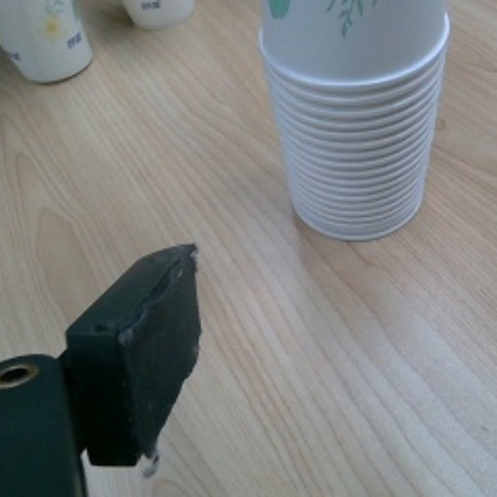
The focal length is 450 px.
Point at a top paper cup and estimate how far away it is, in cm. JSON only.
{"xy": [336, 40], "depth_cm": 14.2}
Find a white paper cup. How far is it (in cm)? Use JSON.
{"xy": [34, 25], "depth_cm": 30.0}
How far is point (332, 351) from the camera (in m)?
0.20
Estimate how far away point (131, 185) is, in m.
0.27
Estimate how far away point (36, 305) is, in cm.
22.9
